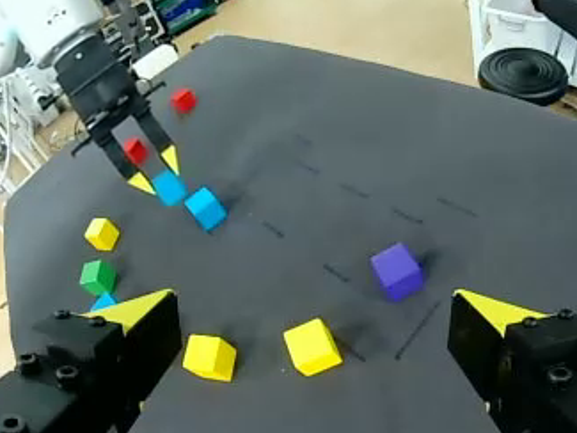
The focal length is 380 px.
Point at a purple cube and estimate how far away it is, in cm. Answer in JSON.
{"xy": [396, 270], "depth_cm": 27.2}
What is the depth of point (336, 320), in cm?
28.7
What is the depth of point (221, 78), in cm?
68.4
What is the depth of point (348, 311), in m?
0.290
